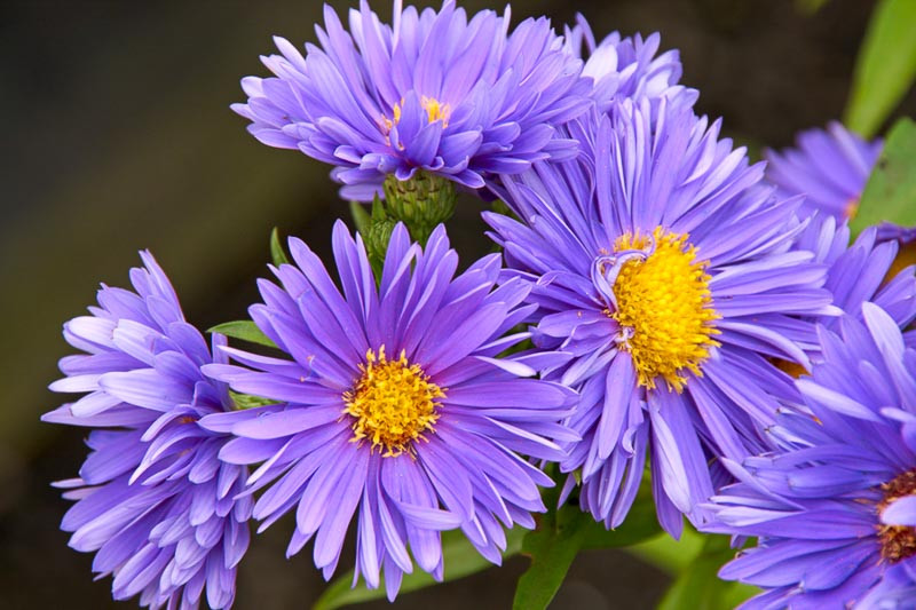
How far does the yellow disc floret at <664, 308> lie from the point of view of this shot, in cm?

roughly 13.4 cm

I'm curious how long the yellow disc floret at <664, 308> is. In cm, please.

roughly 1.4 cm

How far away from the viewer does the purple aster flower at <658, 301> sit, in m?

roughly 0.135 m

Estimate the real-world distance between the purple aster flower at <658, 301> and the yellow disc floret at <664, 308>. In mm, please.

roughly 1 mm

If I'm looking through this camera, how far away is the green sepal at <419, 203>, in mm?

roughly 134 mm

